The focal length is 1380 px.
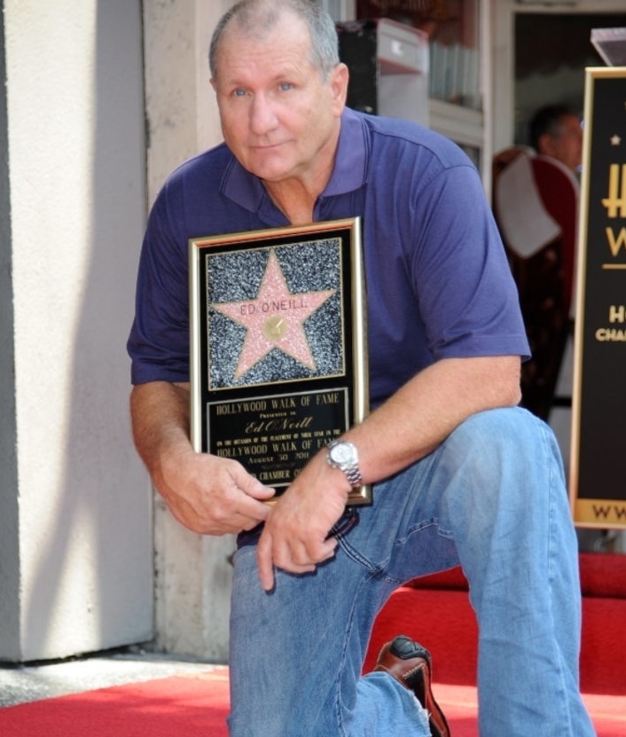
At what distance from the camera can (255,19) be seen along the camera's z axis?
2195mm

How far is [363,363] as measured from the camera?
2161mm

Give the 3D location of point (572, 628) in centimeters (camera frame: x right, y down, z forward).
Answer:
(37, 37, 194)

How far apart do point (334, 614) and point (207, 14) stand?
2152 mm

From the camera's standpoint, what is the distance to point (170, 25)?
3857 millimetres

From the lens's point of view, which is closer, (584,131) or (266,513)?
(266,513)

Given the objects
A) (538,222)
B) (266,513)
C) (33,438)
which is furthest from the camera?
(538,222)

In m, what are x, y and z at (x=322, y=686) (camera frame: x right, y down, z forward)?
(0.02, 0.53, 2.27)

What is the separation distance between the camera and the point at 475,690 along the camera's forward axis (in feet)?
11.2

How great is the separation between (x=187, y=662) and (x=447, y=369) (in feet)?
6.74

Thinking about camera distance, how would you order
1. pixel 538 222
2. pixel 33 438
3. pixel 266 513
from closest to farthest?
pixel 266 513 → pixel 33 438 → pixel 538 222

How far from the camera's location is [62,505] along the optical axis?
3.71m

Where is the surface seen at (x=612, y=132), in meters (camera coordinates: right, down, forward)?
(0.80, -0.63, 3.68)

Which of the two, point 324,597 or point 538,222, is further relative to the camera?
point 538,222

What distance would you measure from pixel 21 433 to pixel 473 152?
296 centimetres

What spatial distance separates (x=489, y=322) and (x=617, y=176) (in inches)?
68.4

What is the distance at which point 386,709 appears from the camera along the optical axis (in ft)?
8.04

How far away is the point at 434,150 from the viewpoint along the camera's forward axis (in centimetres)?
227

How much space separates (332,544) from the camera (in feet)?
6.66

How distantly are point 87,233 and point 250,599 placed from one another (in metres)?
1.71

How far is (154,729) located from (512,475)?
1.26 metres

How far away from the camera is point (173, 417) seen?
233cm

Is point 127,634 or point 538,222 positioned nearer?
point 127,634
